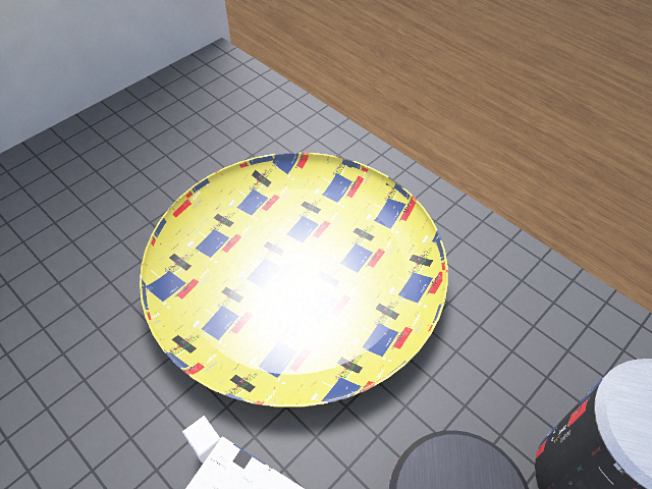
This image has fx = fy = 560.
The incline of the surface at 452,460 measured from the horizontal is 0 deg.
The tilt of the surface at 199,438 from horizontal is 0 deg.
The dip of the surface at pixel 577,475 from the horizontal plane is 90 deg.
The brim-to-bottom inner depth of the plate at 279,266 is 0.7 in.
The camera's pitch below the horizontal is 53 deg.
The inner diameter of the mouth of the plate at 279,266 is 9.5 in.
